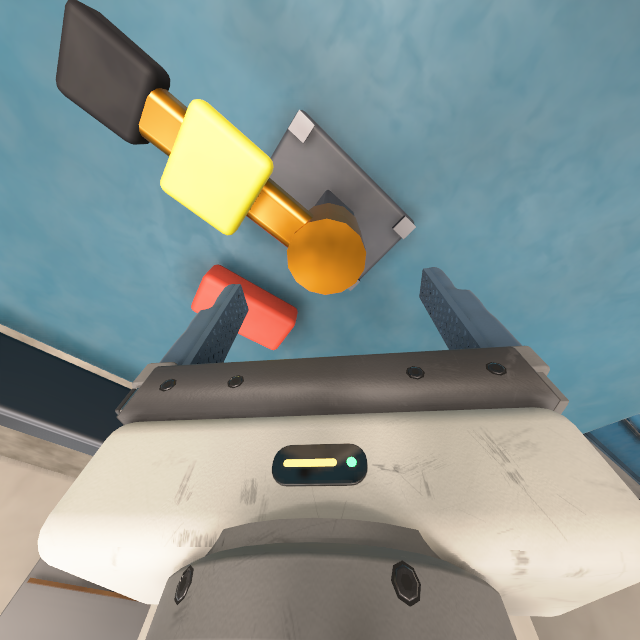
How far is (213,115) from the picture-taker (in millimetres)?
121

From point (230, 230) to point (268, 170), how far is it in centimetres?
4.0

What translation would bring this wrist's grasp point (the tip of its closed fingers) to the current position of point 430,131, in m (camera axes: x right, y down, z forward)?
(0.093, -0.150, 0.068)

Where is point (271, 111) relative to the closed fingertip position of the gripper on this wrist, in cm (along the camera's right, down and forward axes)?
(-5.0, -16.6, 6.6)

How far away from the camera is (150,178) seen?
265 mm

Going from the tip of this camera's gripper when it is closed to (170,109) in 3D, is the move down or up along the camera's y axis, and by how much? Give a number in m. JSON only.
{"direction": "up", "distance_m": 0.088}

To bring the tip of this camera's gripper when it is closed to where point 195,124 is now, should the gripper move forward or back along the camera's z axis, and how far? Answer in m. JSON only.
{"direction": "back", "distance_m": 0.041}

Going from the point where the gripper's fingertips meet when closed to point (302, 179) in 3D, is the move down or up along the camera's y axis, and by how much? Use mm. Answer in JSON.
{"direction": "up", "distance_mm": 115}

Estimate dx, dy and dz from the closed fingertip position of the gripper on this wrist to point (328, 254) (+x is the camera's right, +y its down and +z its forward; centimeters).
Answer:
(-0.1, -2.3, 0.3)

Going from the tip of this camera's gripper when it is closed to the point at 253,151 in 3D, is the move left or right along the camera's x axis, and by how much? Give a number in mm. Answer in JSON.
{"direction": "left", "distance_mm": 39}

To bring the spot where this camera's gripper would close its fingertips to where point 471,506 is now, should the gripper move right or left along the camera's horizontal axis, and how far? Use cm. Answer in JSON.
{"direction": "right", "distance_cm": 1.9}

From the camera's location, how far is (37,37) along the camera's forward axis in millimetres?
209

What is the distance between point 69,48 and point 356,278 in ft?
0.584

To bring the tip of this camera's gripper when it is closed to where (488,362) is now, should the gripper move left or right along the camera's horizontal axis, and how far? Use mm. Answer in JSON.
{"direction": "right", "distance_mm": 39}

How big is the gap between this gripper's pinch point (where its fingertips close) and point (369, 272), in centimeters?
16.5

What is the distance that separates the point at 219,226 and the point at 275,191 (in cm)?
3.9

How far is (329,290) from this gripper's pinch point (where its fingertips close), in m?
0.018

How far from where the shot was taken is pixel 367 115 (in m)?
0.227

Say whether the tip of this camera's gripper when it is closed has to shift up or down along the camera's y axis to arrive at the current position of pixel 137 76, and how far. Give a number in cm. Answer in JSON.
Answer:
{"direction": "up", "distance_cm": 9.6}

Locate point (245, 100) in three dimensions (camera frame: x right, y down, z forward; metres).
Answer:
(-0.065, -0.192, 0.225)
